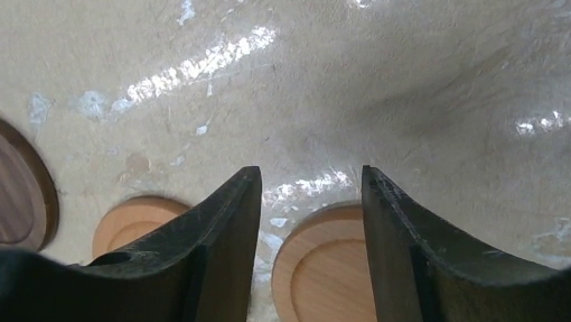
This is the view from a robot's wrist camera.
Prompt: Would moving the gripper 9.4 cm in its pointing direction leave it still before the dark brown round wooden coaster located at (2, 198)?
Response: no

Prompt: The dark brown round wooden coaster located at (2, 198): left or right of the hand?
Response: To grasp the dark brown round wooden coaster located at (2, 198), the jaws have to slide left.

